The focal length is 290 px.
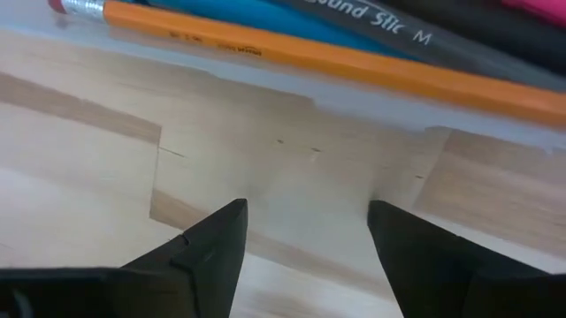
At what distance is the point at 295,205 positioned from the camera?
0.110 meters

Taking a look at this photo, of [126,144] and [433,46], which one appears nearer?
[433,46]

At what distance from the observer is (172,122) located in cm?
10.5

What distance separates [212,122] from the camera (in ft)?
0.338

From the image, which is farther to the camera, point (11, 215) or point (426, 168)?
point (11, 215)

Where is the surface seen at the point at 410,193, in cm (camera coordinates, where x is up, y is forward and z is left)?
(-1.1, 10.2, -4.6)

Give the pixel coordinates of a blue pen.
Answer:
(264,11)

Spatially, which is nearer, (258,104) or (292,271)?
(258,104)

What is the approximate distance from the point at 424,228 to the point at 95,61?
0.122 metres

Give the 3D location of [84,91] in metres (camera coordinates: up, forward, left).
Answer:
(0.026, 0.106, 0.074)

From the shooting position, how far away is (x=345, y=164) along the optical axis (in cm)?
10.2

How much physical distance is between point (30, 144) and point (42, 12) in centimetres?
5.3

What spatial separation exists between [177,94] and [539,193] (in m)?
0.129

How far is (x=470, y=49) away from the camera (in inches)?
2.85

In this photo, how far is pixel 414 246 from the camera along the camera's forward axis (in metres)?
0.078

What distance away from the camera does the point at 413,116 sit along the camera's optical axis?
0.093 meters

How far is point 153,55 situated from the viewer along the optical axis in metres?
0.098

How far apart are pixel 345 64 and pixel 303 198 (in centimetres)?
5.7
